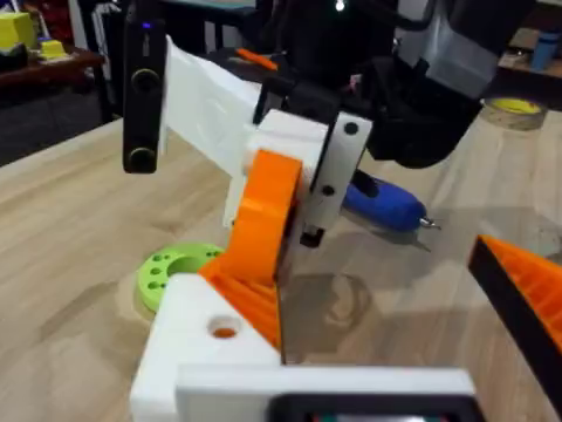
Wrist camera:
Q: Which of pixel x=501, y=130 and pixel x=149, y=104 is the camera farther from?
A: pixel x=501, y=130
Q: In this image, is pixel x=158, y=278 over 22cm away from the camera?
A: yes
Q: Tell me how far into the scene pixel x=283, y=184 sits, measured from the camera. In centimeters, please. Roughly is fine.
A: about 16cm
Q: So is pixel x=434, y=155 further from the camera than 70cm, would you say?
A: no
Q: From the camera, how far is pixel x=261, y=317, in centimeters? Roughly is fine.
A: about 11cm
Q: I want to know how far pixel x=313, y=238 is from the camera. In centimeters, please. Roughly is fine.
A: about 27cm
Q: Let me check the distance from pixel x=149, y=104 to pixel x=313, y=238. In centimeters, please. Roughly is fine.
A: about 15cm
